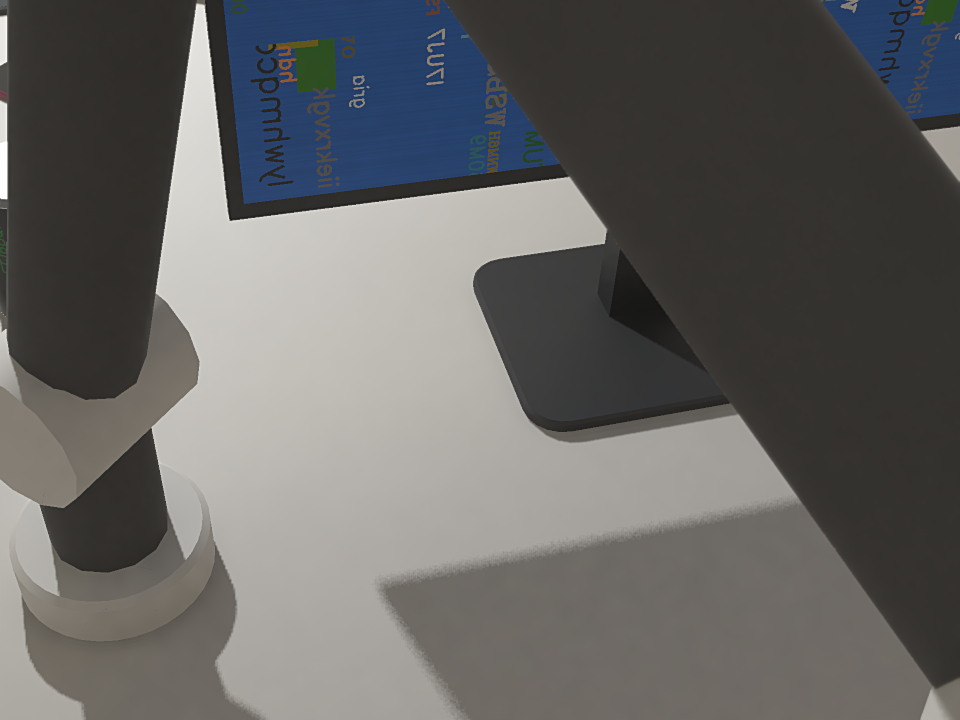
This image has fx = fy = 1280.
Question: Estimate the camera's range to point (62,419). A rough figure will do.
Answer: About 58 centimetres

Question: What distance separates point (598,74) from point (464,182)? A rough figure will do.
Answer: About 51 centimetres

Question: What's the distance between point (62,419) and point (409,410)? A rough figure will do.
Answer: About 29 centimetres

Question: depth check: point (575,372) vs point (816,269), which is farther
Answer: Point (575,372)

